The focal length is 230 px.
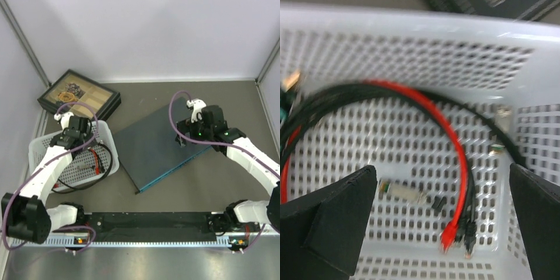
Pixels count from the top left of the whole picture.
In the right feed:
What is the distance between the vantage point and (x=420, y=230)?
0.272 metres

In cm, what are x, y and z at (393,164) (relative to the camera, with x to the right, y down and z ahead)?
(-3.1, 2.9, 27.2)

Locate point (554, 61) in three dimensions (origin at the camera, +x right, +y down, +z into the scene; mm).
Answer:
(104, -62, 167)

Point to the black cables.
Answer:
(338,99)

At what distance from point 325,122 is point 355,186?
0.591 ft

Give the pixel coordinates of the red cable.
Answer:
(452, 137)

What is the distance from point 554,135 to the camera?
187 mm

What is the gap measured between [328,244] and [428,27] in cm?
14.3

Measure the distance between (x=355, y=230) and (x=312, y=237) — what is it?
39 mm

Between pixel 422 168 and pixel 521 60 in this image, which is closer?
pixel 521 60

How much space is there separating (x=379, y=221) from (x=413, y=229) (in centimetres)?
4.2

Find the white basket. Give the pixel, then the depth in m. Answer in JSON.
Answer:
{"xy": [426, 29], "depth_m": 0.160}

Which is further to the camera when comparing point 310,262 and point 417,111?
point 417,111

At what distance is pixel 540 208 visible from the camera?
9.5 centimetres

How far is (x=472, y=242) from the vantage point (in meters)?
0.256

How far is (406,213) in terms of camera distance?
0.899ft

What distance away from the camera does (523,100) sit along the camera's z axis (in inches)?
9.21

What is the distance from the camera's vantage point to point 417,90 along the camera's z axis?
0.253 metres

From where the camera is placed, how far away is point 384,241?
27.7 centimetres

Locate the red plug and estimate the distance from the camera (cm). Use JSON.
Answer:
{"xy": [449, 238], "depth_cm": 25.1}

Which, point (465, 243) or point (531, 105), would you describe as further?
point (465, 243)
